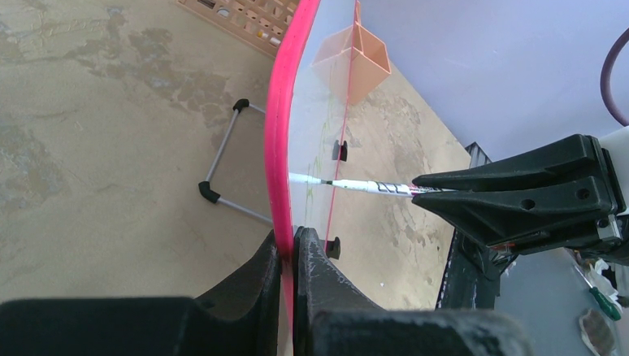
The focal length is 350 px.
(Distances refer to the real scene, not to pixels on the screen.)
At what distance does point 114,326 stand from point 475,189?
0.955ft

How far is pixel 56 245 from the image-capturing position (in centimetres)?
26.0

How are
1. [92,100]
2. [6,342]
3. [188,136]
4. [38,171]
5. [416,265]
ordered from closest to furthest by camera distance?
[6,342] → [38,171] → [92,100] → [188,136] → [416,265]

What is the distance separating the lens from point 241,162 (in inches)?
16.04

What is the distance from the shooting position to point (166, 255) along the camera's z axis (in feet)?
1.004

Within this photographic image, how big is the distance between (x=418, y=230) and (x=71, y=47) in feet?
1.686

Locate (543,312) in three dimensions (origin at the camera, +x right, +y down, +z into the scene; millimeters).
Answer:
(454, 267, 686)

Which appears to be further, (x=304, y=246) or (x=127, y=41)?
(x=127, y=41)

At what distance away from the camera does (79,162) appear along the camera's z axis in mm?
297

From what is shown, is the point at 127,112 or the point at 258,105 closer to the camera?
the point at 127,112

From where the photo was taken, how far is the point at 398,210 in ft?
1.840

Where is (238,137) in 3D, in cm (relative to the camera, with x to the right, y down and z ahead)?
(-9.2, -4.9, 42.3)

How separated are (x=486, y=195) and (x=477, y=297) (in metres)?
0.378

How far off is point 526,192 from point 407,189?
0.280 ft

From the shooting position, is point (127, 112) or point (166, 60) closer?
point (127, 112)

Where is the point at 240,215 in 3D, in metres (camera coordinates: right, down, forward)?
(-0.080, 0.040, 0.373)

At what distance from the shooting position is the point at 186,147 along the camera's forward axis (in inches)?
14.58

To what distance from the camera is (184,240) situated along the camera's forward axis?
32.3 cm

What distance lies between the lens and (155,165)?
13.35 inches

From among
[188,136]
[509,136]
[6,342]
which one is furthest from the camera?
[509,136]

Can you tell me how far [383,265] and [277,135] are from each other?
1.375ft

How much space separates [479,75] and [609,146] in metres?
0.629

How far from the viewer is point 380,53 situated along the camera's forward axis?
0.621 m
